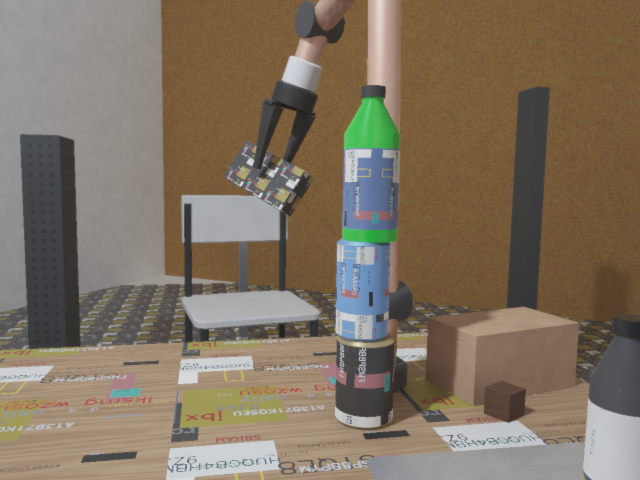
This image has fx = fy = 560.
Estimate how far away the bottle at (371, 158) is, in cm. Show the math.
Real size ≈ 18.7 cm
Opposite edges: (369, 242), (373, 85)
Apparent size = √((373 − 369)² + (242 − 85)²) = 157 px
Distance = focal length × real size ÷ apparent size = 560 × 18.7 ÷ 157 = 66.7 cm
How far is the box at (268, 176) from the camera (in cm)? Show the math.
Real size ≈ 8.4 cm
Opposite edges: (257, 196), (280, 158)
Apparent size = √((280 − 257)² + (196 − 158)²) = 44 px
Distance = focal length × real size ÷ apparent size = 560 × 8.4 ÷ 44 = 106.9 cm
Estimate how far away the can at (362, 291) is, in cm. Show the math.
Real size ≈ 12.0 cm
Opposite edges: (361, 341), (364, 242)
Apparent size = √((364 − 361)² + (341 − 242)²) = 99 px
Distance = focal length × real size ÷ apparent size = 560 × 12.0 ÷ 99 = 67.9 cm
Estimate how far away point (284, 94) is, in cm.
100.8
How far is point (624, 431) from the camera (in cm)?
46.8
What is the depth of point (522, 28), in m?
3.79
